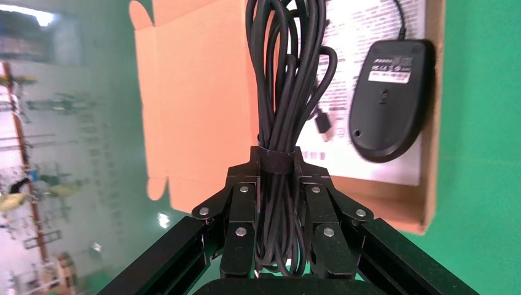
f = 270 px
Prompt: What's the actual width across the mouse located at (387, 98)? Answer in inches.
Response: ~2.4 in

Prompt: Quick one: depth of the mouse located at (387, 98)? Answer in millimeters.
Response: ~232 mm

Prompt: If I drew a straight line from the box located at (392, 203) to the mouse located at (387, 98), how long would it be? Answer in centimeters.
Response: ~9.8 cm

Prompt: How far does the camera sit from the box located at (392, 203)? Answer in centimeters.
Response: ~25.1 cm

